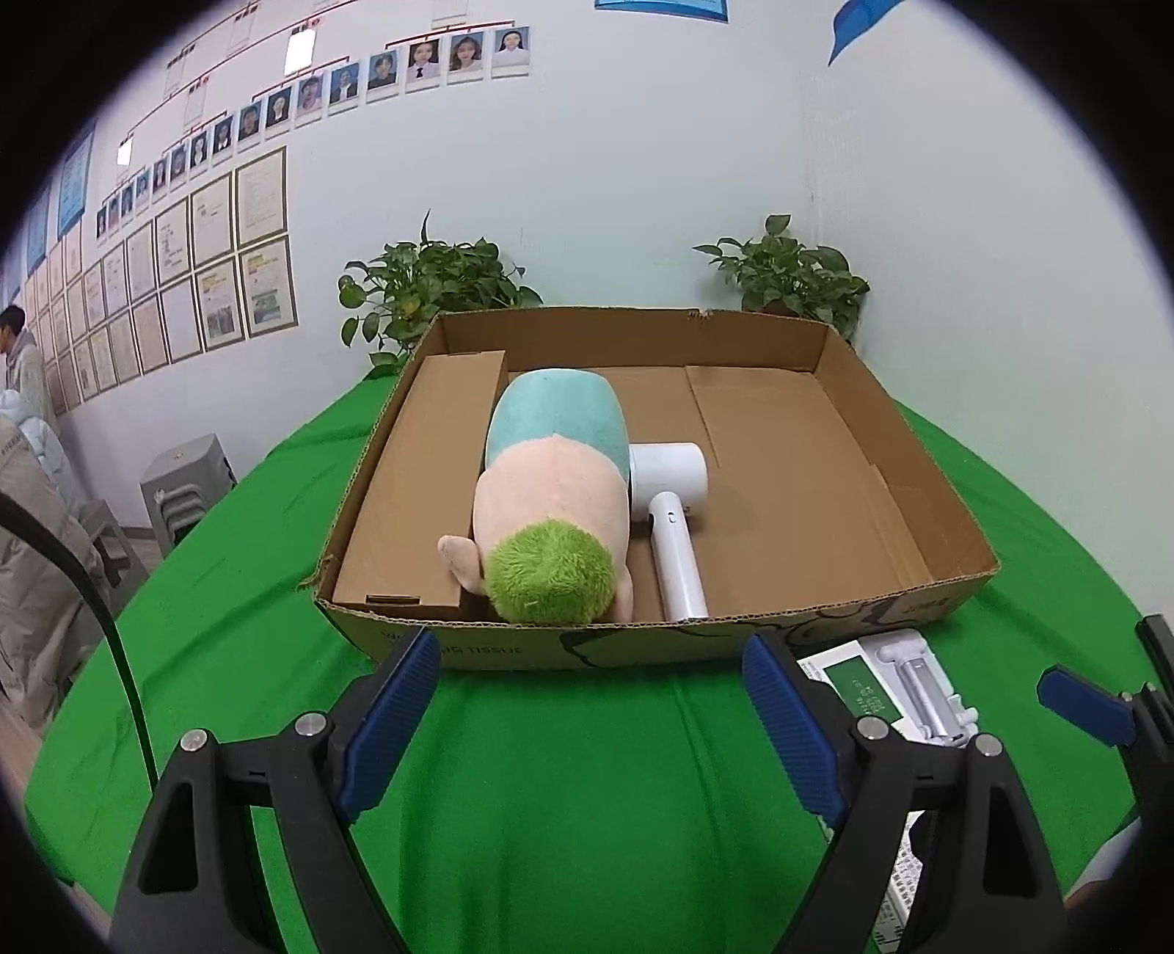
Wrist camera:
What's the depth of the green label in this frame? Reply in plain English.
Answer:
The camera sees the green label at a depth of 9 inches.
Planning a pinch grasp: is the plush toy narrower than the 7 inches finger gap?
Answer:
yes
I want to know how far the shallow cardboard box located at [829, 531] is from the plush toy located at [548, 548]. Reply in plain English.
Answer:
Going straight from the shallow cardboard box located at [829, 531] to the plush toy located at [548, 548] covers 10 inches.
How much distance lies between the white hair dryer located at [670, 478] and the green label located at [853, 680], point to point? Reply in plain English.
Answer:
The distance of the white hair dryer located at [670, 478] from the green label located at [853, 680] is about 7 inches.
